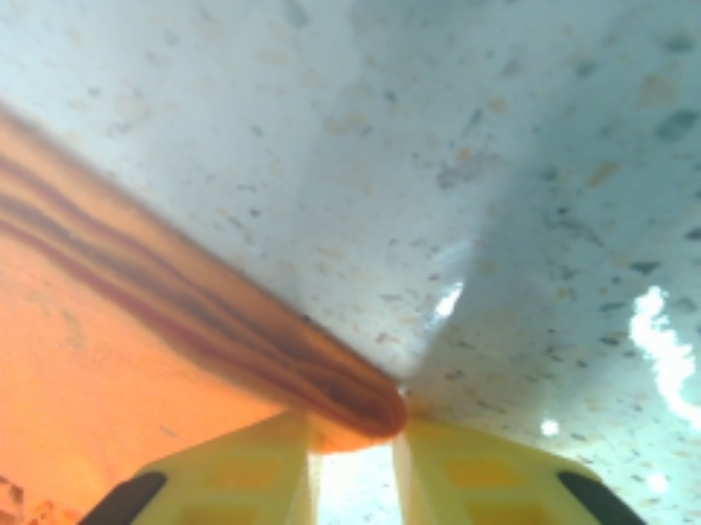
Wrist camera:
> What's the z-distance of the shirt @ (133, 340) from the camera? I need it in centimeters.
8.4 centimetres
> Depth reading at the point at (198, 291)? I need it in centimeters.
7.4 centimetres
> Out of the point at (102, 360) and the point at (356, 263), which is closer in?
the point at (356, 263)
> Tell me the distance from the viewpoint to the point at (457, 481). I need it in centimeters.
6.7 centimetres
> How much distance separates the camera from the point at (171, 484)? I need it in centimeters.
6.0 centimetres
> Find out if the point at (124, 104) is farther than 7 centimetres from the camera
no
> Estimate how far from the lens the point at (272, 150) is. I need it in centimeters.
5.2 centimetres
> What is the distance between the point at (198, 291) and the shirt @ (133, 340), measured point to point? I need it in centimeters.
2.2 centimetres
